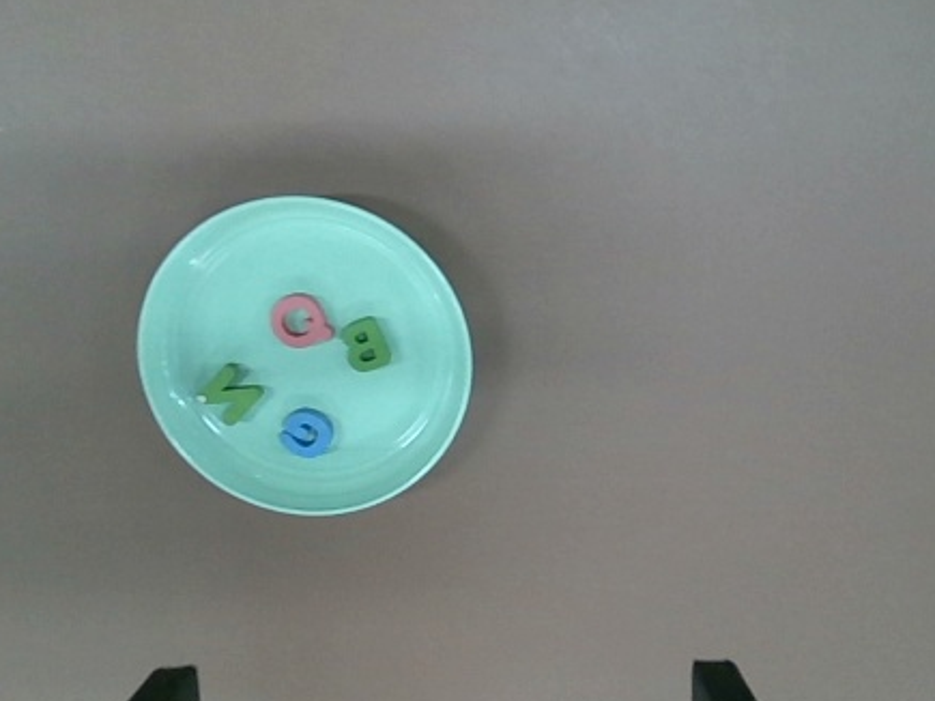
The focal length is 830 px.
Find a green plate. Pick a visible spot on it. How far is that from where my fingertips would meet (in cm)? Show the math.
Where the fingertips would meet: pixel (446, 676), depth ≈ 16.4 cm
Green plate: pixel (207, 336), depth ≈ 51.2 cm
Forward = object depth - fingertip depth = 51.2 - 16.4 = 34.8 cm
Right of the fingertips ≈ -17.0 cm
Down from the fingertips ≈ -8.2 cm
Distance = sqrt(forward^2 + right^2 + down^2) = sqrt(34.8^2 + (-17.0)^2 + (-8.2)^2) = 39.6 cm
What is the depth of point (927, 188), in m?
0.485
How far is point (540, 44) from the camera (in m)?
0.464
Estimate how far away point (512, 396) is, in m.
0.527
